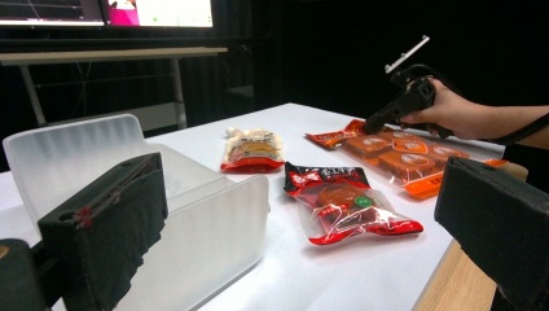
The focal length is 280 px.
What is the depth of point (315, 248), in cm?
26.0
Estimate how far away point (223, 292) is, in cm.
21.4
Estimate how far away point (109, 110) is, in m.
1.823
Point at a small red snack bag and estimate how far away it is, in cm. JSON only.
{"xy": [253, 157], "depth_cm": 40.5}
